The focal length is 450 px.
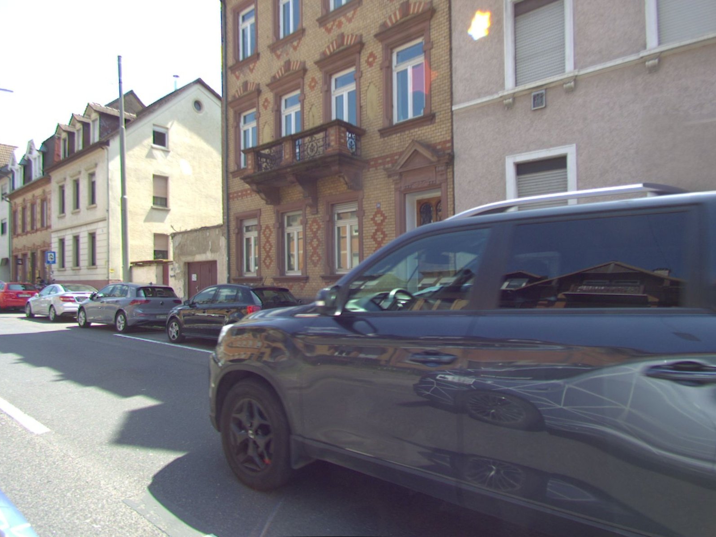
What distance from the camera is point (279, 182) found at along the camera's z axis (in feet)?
42.9

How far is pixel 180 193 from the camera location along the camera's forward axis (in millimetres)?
25653

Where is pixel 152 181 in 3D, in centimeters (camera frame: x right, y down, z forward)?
(-1147, -471, 2446)

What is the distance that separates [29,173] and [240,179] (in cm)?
2540

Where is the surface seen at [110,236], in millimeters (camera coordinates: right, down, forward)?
(-12731, -1571, 22430)

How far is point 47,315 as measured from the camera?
1616 cm

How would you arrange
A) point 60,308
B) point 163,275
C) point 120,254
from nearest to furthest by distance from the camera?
point 60,308, point 163,275, point 120,254

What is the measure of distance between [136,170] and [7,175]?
62.2 feet

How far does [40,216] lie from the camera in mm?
29111

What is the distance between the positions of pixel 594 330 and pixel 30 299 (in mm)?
21003

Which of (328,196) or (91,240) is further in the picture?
(91,240)

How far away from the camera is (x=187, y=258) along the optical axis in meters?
17.6

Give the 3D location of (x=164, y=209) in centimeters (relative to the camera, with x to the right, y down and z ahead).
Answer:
(-1091, -323, 2475)

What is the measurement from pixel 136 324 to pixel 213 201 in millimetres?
16529

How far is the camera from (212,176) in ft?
89.9

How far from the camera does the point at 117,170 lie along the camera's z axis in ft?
74.7

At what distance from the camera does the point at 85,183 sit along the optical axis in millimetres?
24351

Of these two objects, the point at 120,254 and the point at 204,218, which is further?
the point at 204,218

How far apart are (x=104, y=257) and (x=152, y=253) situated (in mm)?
2457

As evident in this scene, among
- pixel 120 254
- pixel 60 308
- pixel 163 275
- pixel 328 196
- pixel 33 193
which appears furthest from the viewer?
pixel 33 193

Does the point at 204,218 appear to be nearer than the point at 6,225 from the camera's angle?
Yes

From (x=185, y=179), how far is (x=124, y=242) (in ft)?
17.2

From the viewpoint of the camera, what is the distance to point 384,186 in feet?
37.8
